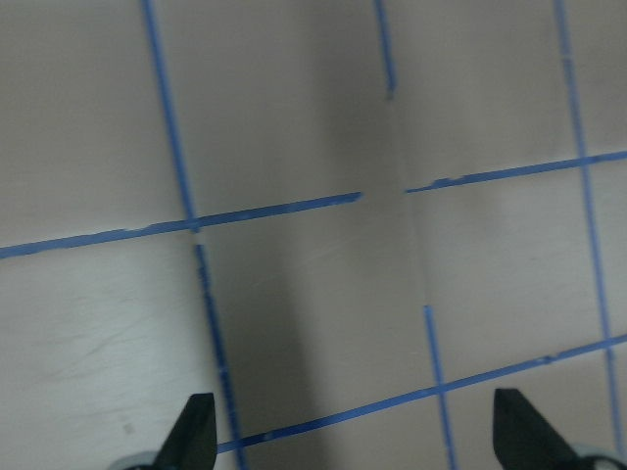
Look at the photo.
Looking through the camera, the point at 570,192 is about 48.4cm away.
Measured from the camera, the point at 413,403 is 50.8cm away.
Looking through the camera, the point at 487,378 is about 51.6cm away.
